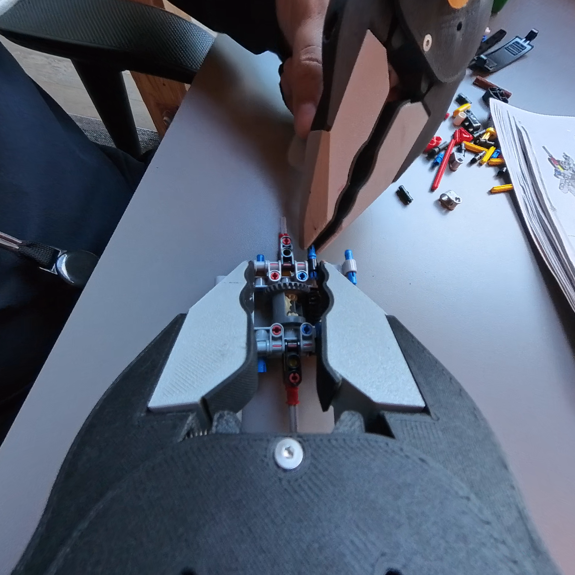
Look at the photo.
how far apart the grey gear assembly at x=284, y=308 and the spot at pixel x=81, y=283 155 millimeters
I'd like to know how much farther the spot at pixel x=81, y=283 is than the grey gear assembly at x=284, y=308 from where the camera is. 42 millimeters
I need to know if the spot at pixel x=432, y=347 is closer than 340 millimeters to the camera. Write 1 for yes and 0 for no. 1
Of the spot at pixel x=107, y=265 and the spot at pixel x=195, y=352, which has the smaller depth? the spot at pixel x=195, y=352
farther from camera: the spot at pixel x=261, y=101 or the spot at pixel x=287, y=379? the spot at pixel x=261, y=101
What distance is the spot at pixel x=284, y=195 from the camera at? 192 millimeters
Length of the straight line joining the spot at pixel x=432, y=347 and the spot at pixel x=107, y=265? 223 millimeters
